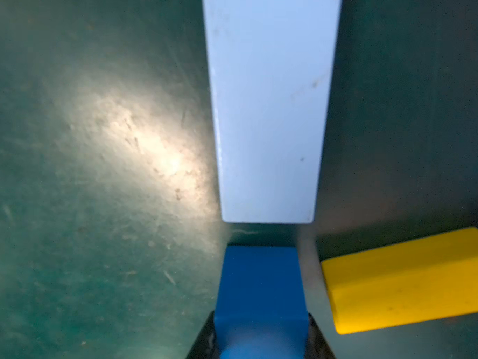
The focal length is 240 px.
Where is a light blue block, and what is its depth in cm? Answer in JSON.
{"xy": [271, 36], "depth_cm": 5.3}
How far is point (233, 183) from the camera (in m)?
0.069
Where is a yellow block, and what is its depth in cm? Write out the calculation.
Location: (430, 278)
Opposite edges: (408, 241), (426, 320)
Apparent size = √((426 - 408)² + (320 - 241)²) = 81 px
Actual size ≈ 2.9 cm
Depth = focal length × actual size / apparent size = 240 × 2.9 / 81 = 8.6 cm
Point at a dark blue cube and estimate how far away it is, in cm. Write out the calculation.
Location: (262, 310)
Opposite edges: (215, 308), (306, 310)
Apparent size = √((306 - 215)² + (310 - 308)²) = 91 px
Actual size ≈ 2.9 cm
Depth = focal length × actual size / apparent size = 240 × 2.9 / 91 = 7.6 cm
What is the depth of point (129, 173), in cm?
8.2
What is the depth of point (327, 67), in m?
0.055
